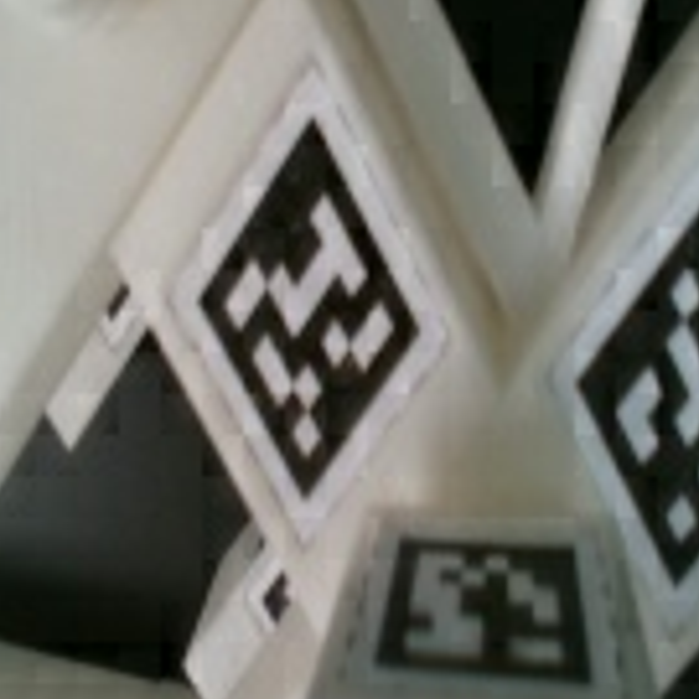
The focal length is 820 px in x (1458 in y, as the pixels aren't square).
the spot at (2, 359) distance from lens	110 mm
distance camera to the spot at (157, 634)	219 mm
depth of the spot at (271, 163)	103 mm
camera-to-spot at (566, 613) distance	73 mm
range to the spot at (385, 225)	102 mm
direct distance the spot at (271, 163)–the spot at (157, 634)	135 mm
